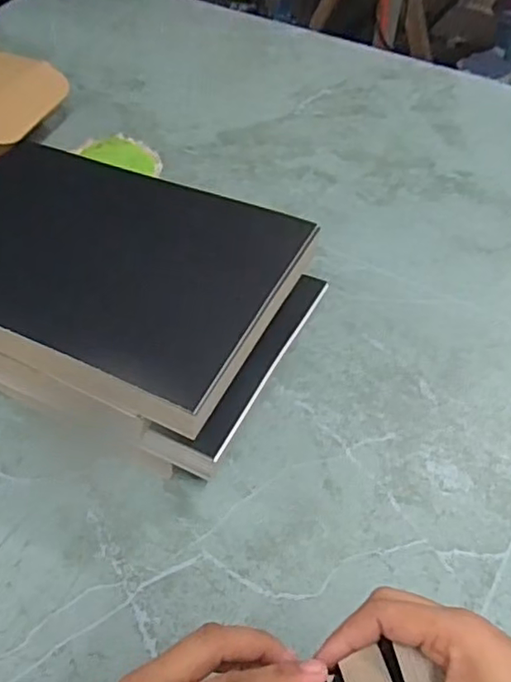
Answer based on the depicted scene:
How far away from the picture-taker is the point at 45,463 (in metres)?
0.602

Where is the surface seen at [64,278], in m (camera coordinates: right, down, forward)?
(-0.194, -0.057, 0.598)

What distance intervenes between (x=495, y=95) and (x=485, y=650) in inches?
42.53

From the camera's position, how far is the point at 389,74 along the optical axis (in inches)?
44.75

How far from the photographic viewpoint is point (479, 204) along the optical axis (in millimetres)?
900

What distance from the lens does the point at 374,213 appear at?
35.05 inches

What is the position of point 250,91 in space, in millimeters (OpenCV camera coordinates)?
(-15, -411, 1108)

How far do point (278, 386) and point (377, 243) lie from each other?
280 millimetres

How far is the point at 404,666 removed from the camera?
0.832 feet

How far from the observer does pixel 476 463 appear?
0.620 metres

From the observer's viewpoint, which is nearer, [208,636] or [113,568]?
[208,636]

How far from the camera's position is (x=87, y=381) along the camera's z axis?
0.530 metres

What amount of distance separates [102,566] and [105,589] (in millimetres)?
23

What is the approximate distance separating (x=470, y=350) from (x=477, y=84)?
2.063 feet

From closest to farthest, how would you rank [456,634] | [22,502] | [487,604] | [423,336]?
1. [456,634]
2. [487,604]
3. [22,502]
4. [423,336]

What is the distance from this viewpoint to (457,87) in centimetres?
113.4

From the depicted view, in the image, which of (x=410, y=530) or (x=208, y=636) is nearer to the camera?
(x=208, y=636)

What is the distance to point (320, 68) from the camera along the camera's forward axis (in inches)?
44.83

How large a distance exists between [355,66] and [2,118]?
0.604 metres

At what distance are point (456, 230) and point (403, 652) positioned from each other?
0.696m

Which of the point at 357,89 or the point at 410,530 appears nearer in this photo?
the point at 410,530

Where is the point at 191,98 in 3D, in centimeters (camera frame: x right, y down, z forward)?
(-11.7, -39.9, 109.8)

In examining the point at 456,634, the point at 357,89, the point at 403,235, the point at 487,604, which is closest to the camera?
the point at 456,634
